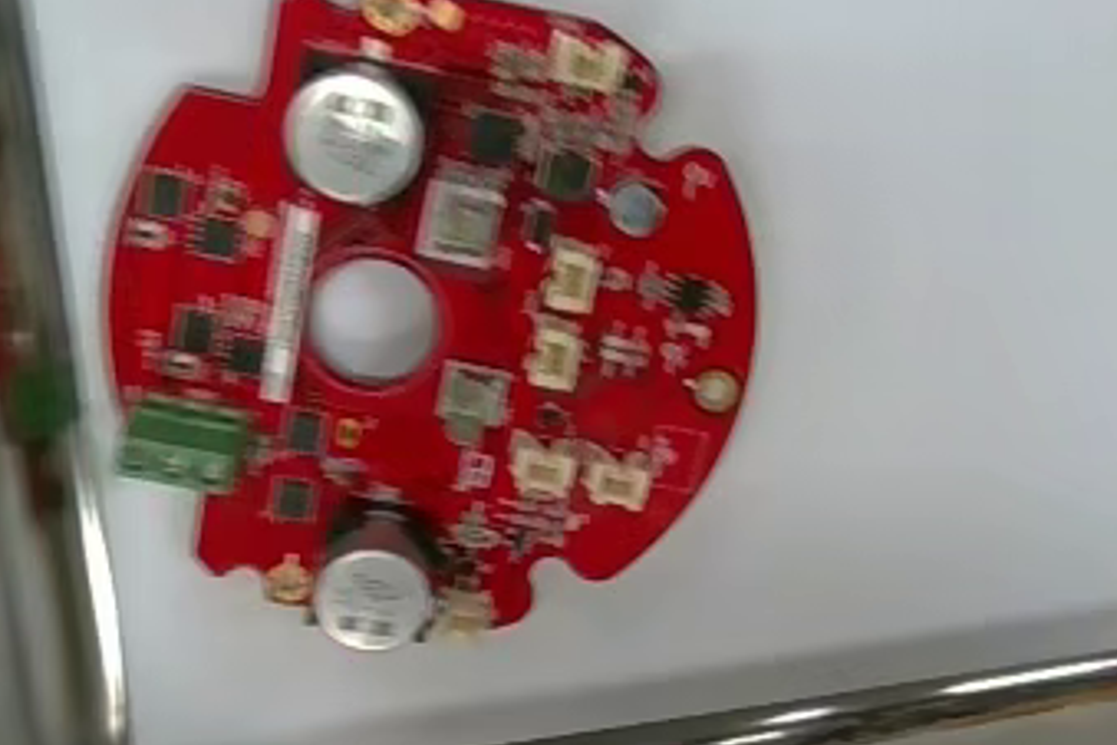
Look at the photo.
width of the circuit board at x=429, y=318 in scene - 9.0 cm
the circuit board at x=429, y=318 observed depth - 18.4 cm
